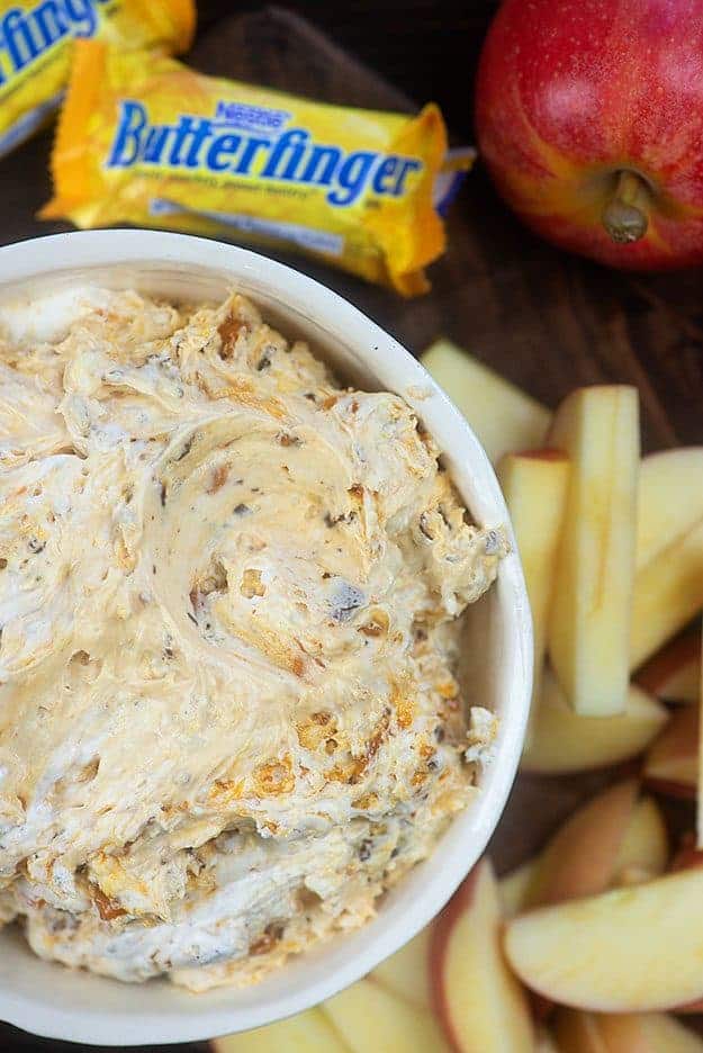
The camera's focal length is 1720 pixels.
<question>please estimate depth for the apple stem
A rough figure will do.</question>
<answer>34 cm.</answer>
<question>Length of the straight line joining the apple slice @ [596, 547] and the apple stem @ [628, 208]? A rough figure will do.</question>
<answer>7 cm.</answer>
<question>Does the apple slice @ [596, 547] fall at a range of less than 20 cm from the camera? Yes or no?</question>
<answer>No.</answer>
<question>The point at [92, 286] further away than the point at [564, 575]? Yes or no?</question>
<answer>No.</answer>
